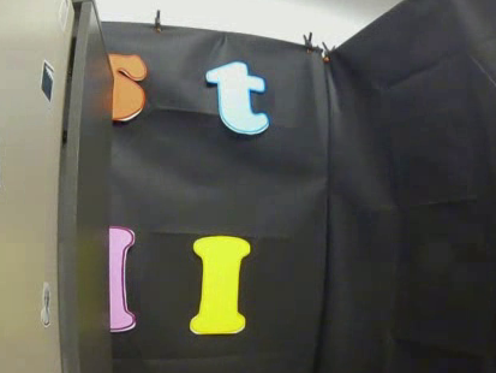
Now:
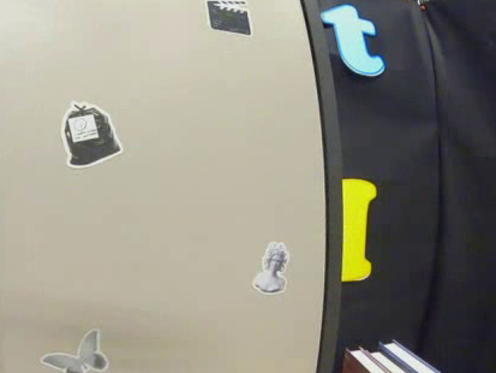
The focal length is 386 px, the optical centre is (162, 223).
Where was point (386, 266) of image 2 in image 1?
[262, 320]
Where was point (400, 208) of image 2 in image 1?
[281, 265]
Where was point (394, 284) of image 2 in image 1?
[268, 338]
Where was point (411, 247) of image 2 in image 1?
[294, 302]
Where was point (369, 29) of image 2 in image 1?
[257, 86]
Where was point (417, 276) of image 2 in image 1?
[301, 330]
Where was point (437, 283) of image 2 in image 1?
[325, 336]
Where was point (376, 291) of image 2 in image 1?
[250, 345]
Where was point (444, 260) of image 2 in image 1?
[331, 313]
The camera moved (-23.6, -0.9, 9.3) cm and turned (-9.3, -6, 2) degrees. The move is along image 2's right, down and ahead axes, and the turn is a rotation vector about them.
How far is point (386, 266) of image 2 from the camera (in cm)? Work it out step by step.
Same point in image 1: (262, 320)
Lens distortion: too large to triangulate
Depth ≈ 100.1 cm
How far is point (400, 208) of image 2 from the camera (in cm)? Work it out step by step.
Same point in image 1: (281, 265)
Lens distortion: too large to triangulate
Depth ≈ 98.8 cm
